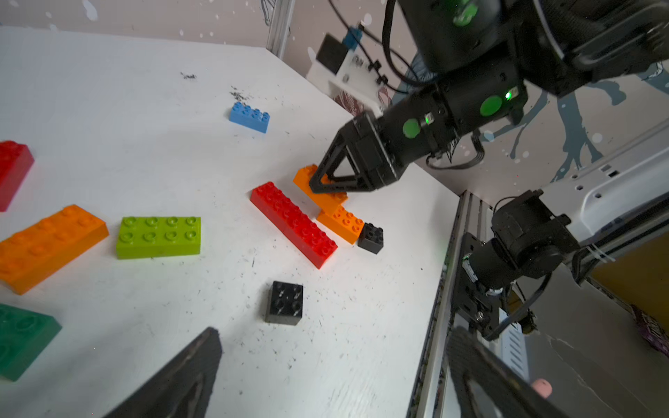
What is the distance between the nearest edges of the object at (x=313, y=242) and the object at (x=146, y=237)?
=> 7.5 cm
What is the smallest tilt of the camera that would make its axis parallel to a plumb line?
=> 50 degrees
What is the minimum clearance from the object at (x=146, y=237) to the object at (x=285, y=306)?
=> 7.8 cm
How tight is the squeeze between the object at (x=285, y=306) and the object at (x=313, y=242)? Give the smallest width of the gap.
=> 4.6 cm
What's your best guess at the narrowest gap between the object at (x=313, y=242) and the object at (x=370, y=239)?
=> 5.4 cm
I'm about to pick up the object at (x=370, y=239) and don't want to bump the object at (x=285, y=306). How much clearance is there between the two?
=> 12.1 cm
